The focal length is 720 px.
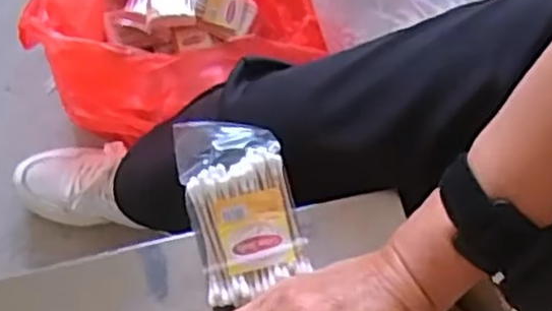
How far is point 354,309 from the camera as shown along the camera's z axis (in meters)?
0.36

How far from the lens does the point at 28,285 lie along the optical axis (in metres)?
0.41

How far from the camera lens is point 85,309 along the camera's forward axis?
0.41 meters

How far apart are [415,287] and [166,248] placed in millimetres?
145

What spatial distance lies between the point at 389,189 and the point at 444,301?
3.54 inches

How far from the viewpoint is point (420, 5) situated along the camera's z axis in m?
0.76

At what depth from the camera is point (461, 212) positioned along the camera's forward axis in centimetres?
35.7

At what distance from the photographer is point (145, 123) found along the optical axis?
809 mm

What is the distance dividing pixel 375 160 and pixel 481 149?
80 millimetres

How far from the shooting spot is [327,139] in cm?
42.6

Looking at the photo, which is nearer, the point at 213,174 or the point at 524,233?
the point at 524,233

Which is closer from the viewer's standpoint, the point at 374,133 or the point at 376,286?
the point at 376,286

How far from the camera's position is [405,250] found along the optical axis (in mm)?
381

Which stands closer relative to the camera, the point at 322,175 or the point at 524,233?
the point at 524,233

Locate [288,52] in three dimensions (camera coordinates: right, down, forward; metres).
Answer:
(0.013, -0.114, 0.808)

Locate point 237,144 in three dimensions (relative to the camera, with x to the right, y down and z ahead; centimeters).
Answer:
(-2.3, -0.6, 42.2)

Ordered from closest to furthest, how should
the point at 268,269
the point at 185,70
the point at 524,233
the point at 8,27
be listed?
the point at 524,233, the point at 268,269, the point at 185,70, the point at 8,27

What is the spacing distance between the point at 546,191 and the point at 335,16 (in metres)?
0.50

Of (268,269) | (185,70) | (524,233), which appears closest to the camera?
(524,233)

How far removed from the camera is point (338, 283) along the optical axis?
37.4cm

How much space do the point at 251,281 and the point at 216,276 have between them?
2.1cm

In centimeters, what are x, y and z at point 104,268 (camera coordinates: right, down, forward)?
(-10.1, 6.7, 41.4)

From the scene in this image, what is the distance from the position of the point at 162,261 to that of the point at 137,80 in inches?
15.71
